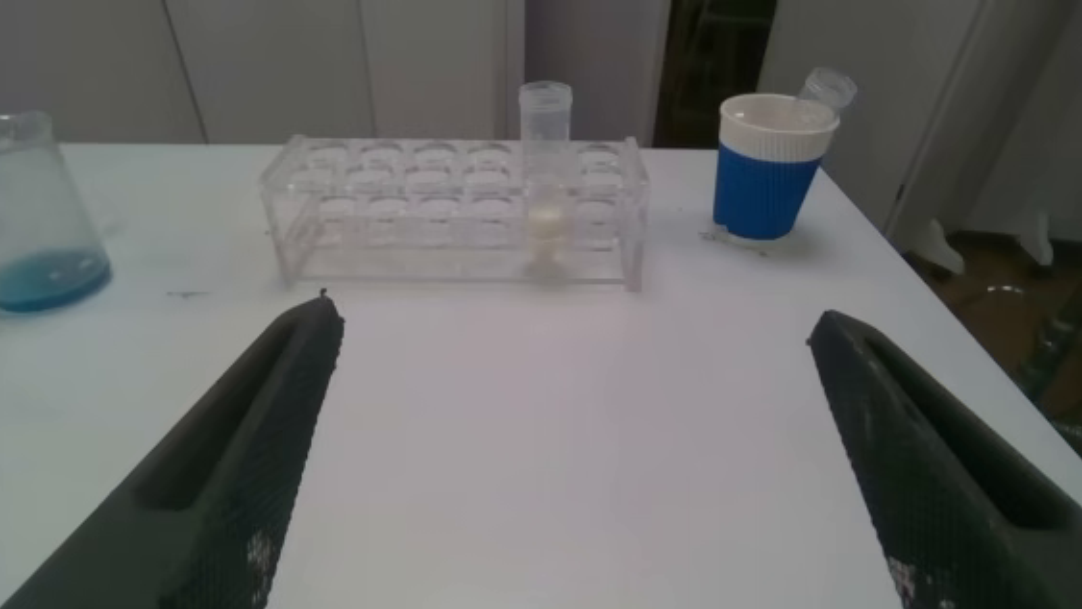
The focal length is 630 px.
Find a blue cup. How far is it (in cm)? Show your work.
Position in the image: (779, 127)
Endpoints: (770, 238), (781, 97)
Size in pixels = √((781 − 770)² + (238 − 97)²) = 141 px
Real size ≈ 10.1 cm
Distance = focal length × real size ÷ size in pixels = 630 × 10.1 ÷ 141 = 45.1 cm
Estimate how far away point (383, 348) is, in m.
0.37
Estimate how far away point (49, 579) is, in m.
0.07
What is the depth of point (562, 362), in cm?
35.8
